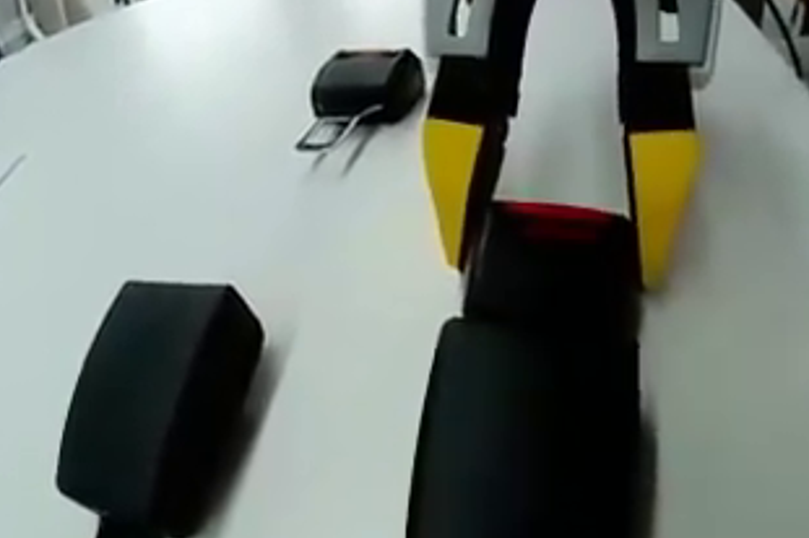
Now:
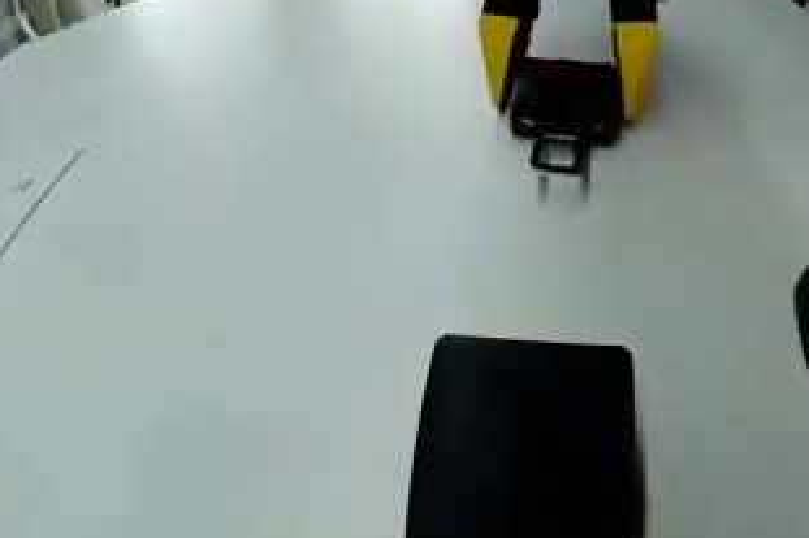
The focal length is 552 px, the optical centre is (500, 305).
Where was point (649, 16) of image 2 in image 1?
moved
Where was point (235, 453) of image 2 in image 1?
[43, 363]
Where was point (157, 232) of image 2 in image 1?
[49, 211]
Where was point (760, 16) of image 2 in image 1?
out of view
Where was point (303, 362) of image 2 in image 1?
[98, 301]
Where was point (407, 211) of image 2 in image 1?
[206, 186]
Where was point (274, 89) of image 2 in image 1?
[166, 91]
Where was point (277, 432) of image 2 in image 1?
[68, 349]
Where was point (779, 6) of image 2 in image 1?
out of view
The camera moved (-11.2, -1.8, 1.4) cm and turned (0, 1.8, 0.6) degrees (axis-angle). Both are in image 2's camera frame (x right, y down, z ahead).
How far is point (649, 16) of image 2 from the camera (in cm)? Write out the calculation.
Match in image 1: it moved, so can't triangulate
Depth ~ 22.5 cm
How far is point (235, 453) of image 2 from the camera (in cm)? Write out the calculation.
Match in image 1: (43, 363)
Lens distortion: too large to triangulate
Depth ~ 14.6 cm
